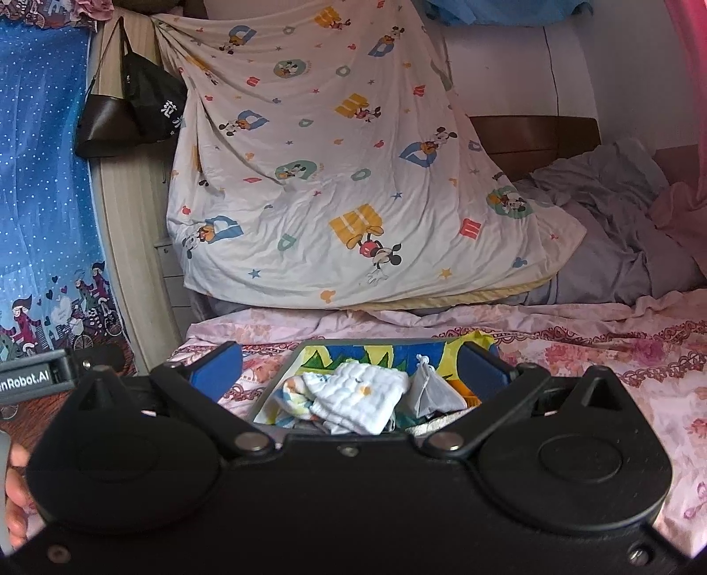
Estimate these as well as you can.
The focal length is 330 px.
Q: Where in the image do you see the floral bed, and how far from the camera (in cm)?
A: (619, 354), 48.3cm
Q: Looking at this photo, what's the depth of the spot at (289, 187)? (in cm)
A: 103.1cm
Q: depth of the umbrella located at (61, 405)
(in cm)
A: Not in this picture
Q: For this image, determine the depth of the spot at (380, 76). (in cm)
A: 103.9cm
